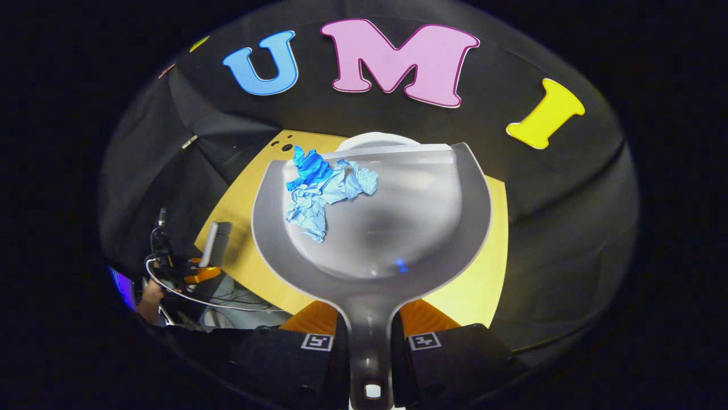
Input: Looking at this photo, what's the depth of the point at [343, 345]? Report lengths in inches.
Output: approximately 2.4 in
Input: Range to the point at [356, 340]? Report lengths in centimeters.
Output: approximately 7.2 cm
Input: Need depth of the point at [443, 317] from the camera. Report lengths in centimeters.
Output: approximately 8.0 cm
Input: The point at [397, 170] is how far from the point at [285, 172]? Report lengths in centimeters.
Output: approximately 11.5 cm
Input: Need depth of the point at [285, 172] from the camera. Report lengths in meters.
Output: approximately 0.174 m
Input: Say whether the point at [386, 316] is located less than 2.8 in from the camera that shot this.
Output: no
